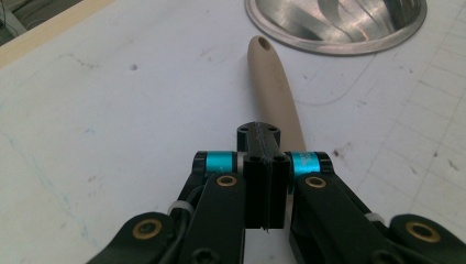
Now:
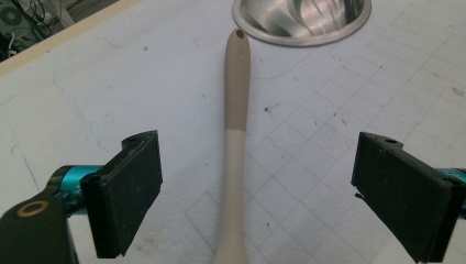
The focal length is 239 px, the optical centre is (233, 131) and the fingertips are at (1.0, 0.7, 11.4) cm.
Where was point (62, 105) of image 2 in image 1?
[13, 166]
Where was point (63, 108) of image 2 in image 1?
[15, 172]
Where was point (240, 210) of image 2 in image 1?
out of view
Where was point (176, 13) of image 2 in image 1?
[169, 15]
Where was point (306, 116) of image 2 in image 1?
[395, 160]
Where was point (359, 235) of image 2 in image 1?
out of view
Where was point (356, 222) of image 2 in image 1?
out of view
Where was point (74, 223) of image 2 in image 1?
out of view
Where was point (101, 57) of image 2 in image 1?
[69, 84]
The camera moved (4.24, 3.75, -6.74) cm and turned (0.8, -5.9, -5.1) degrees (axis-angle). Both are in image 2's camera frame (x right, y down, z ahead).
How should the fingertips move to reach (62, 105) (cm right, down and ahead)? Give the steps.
Same point in image 1: (13, 166)
Lens distortion: small
Without the rotation = (13, 166) rotated by (-0.8, 5.9, 5.1) degrees = (52, 149)
Parallax in y = 149 - 105 = 44 px
Pixels from centre = 149 - 131 = 18 px
Depth = (focal length * move down - pixels from centre * move ahead) / parallax = (239 * 3.75 - 18 * (-6.74)) / 44 = (896.25 - (-121.32)) / 44 = 1017.57 / 44 = 23.1 cm
Right of the camera ≈ -16.7 cm
Down from the camera ≈ -2.6 cm
Offset = (right, down, depth) - fingertips = (-16.7, -2.6, 23.1) - (1.0, 0.7, 11.4) = (-17.7, -3.3, 11.7) cm
Would the fingertips close on that exact spot? no
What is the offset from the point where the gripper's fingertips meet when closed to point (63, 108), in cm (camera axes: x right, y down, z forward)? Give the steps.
Same point in image 1: (15, 172)
Lens distortion: small
Without the rotation = (15, 172) rotated by (-0.8, 5.9, 5.1) degrees = (53, 155)
Parallax in y = 155 - 108 = 47 px
Pixels from centre = 155 - 131 = 24 px
Depth = (focal length * move down - pixels from centre * move ahead) / parallax = (239 * 3.75 - 24 * (-6.74)) / 47 = (896.25 - (-161.76)) / 47 = 1058.01 / 47 = 22.5 cm
Right of the camera = (x - centre x) * depth / focal length = (63 - 233) * 22.5 / 239 = -16.0 cm
Down from the camera = (y - centre y) * depth / focal length = (108 - 131) * 22.5 / 239 = -2.2 cm
Offset = (right, down, depth) - fingertips = (-16.0, -2.2, 22.5) - (1.0, 0.7, 11.4) = (-17.0, -2.9, 11.1) cm
Would the fingertips close on that exact spot? no
